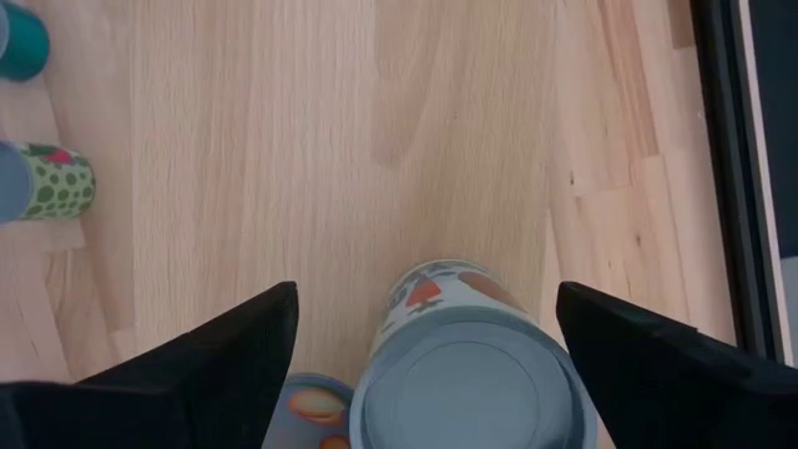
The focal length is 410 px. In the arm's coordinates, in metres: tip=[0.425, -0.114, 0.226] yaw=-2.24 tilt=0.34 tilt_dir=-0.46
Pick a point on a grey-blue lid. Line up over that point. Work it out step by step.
Grey-blue lid: at (475, 392)
Where the gripper would land: (434, 293)
Gap right in the picture ≈ 0.010 m
Gap up in the picture ≈ -0.026 m
Picture right, in the arm's axes = (cos(yaw), sin(yaw)) = (cos(-2.24), sin(-2.24)) = (-0.620, -0.784)
Picture up, in the arm's axes = (-sin(yaw), cos(yaw)) = (0.784, -0.620)
Move = gap right · picture right + gap up · picture up = 0.010 · (-0.620, -0.784) + (-0.026) · (0.784, -0.620) = (-0.027, 0.008) m
Goal = tip + move = (0.425, -0.114) + (-0.027, 0.008) = (0.398, -0.106) m
Distance to move = √((-0.027)² + 0.008²) = 0.028 m
Lined up before the move (within 0.02 m)? 0.028 ≥ 0.02, so no
